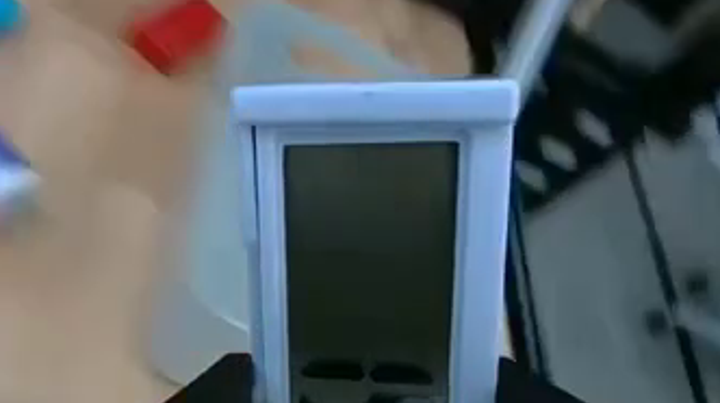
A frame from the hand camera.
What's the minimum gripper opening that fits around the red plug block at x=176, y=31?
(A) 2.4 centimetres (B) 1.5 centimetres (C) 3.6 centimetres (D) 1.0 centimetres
(C)
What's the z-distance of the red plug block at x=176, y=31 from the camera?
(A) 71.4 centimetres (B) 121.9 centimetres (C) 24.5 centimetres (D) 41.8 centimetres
(D)
